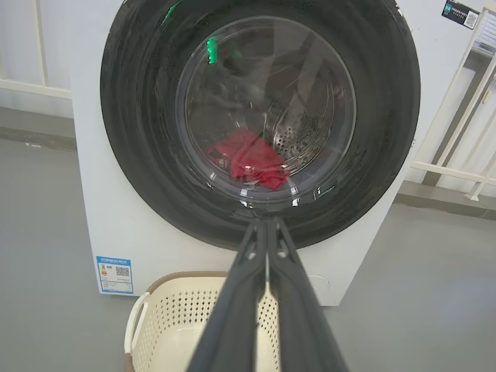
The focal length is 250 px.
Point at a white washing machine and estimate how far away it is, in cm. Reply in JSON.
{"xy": [317, 92], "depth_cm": 41.2}
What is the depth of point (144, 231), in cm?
44.1
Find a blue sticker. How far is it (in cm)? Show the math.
Location: (115, 269)
Opposite edges: (99, 276), (131, 273)
Size in the image = √((131 − 99)² + (276 − 273)²) = 32 px
True size ≈ 6.2 cm
Depth = focal length × true size ÷ size in the image = 250 × 6.2 ÷ 32 = 48.4 cm
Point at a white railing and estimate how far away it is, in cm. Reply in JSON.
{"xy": [482, 177], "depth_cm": 119.4}
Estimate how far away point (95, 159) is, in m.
0.377
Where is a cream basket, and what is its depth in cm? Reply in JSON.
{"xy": [177, 301], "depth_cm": 48.2}
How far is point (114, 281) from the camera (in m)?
0.484
